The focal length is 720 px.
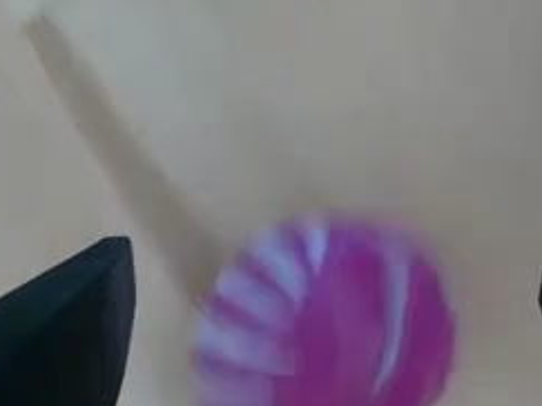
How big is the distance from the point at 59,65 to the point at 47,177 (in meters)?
0.030

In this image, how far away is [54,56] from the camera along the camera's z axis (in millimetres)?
191

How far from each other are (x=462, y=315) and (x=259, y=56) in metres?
0.082

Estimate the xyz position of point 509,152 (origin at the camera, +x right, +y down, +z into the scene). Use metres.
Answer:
(0.059, -0.013, 0.180)

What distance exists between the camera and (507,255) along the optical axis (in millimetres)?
178

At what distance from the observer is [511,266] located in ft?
0.584

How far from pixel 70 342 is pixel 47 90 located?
12.3cm

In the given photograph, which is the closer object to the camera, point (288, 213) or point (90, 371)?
point (90, 371)

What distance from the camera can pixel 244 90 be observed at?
0.186 m

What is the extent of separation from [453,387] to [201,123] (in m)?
0.090

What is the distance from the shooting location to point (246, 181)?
0.184 metres

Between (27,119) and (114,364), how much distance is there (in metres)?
0.111

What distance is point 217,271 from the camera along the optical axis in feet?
0.602

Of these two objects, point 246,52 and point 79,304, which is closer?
point 79,304

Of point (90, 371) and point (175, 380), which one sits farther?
point (175, 380)

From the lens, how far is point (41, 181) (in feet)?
0.619

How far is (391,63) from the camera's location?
0.183 metres

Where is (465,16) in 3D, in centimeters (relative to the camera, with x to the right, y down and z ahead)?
(5.0, -4.8, 18.3)

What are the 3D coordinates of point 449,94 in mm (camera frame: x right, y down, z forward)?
(45, -28, 182)

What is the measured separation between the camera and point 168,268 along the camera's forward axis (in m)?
0.185
